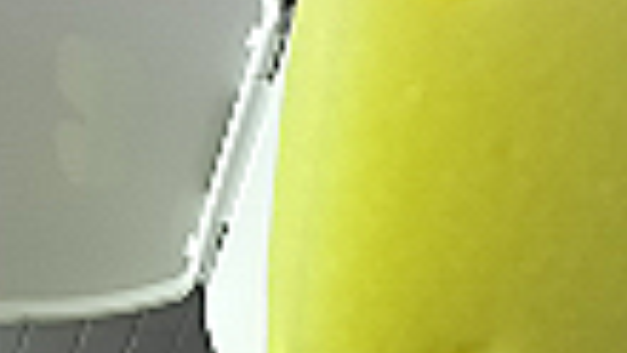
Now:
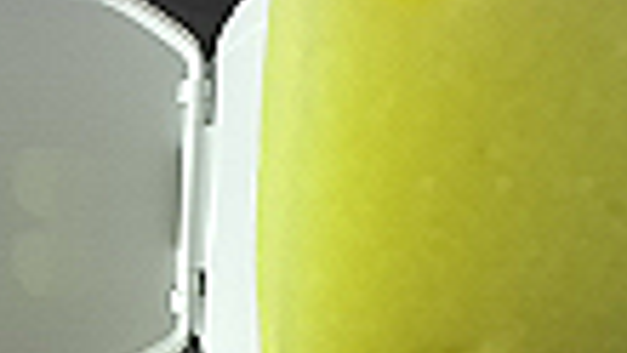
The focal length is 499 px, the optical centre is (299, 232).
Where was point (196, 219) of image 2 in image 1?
[233, 170]
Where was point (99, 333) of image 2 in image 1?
[111, 257]
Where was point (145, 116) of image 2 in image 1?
[207, 51]
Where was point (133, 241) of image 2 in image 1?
[165, 176]
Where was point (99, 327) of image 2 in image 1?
[112, 251]
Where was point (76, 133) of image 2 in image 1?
[134, 52]
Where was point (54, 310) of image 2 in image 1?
[72, 224]
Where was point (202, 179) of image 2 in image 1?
[248, 131]
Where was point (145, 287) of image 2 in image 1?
[165, 224]
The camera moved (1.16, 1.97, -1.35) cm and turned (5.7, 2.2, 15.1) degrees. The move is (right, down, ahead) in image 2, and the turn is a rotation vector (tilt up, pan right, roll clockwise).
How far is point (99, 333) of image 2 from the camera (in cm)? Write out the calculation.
Same point in image 1: (111, 257)
Lens distortion: small
Without the rotation = (111, 257) rotated by (-5.7, -2.2, -15.1) degrees = (106, 360)
Disparity in y = 360 − 333 = 27 px
Pixels from centre = 360 − 232 = 128 px
Depth = (focal length × move down − pixels from centre × move ahead) ÷ disparity = (499 × 1.97 − 128 × (-1.35)) ÷ 27 = (983.03 − (-172.8)) ÷ 27 = 1155.83 ÷ 27 = 42.8 cm
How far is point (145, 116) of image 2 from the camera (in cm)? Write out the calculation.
Same point in image 1: (207, 51)
Lens distortion: small
Without the rotation = (207, 51) rotated by (-5.7, -2.2, -15.1) degrees = (153, 135)
Disparity in y = 135 − 116 = 19 px
Pixels from centre = 135 − 232 = -97 px
Depth = (focal length × move down − pixels from centre × move ahead) ÷ disparity = (499 × 1.97 − (-97) × (-1.35)) ÷ 19 = (983.03 − 130.95) ÷ 19 = 852.08 ÷ 19 = 44.8 cm
